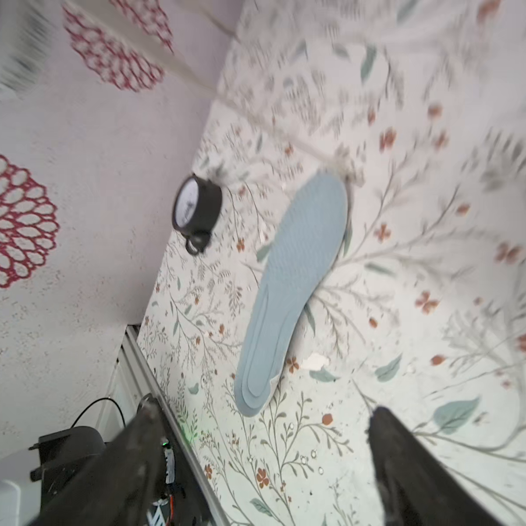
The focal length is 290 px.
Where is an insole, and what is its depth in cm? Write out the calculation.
Position in the image: (310, 231)
Edge pixels: (239, 410), (333, 175)
Size in pixels = √((333 - 239)² + (410 - 175)²) = 253 px
Real size ≈ 24.3 cm
Depth = focal length × real size / size in pixels = 290 × 24.3 / 253 = 27.9 cm
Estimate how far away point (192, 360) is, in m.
0.417
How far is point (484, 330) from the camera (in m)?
0.180
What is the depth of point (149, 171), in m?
0.587
